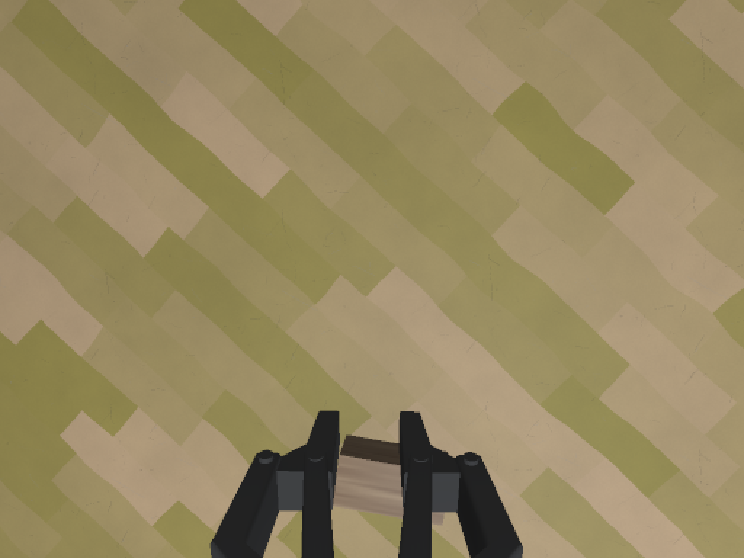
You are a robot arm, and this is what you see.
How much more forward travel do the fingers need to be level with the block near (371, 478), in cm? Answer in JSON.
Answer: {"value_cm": 6.3}
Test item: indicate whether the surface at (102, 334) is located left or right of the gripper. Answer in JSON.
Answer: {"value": "left"}
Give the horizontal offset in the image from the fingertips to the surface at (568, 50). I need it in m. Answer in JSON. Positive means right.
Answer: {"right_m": 0.102}
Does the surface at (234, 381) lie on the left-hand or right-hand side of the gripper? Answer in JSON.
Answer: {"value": "left"}
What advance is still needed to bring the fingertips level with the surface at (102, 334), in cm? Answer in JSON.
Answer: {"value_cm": 11.8}
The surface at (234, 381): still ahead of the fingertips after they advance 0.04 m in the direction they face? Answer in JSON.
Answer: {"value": true}
